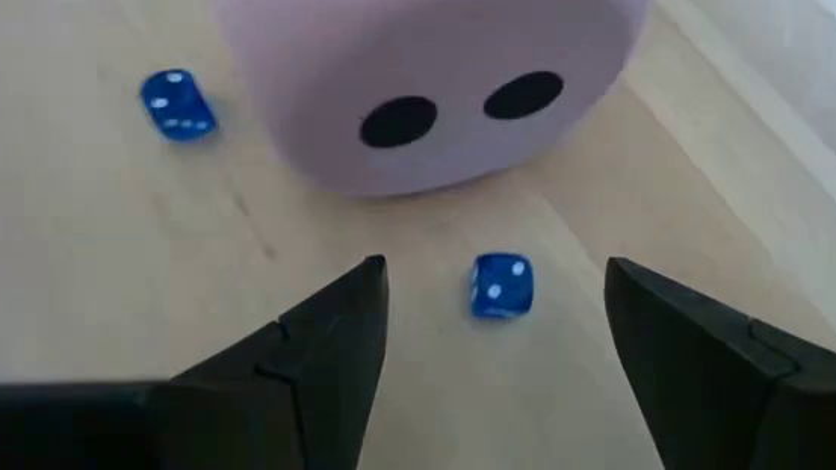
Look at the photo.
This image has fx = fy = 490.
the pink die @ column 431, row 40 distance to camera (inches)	3.1
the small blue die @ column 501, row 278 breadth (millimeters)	15
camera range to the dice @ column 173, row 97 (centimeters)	12.9
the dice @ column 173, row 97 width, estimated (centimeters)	1.4
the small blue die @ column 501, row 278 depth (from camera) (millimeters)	120
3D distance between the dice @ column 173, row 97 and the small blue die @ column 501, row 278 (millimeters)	98
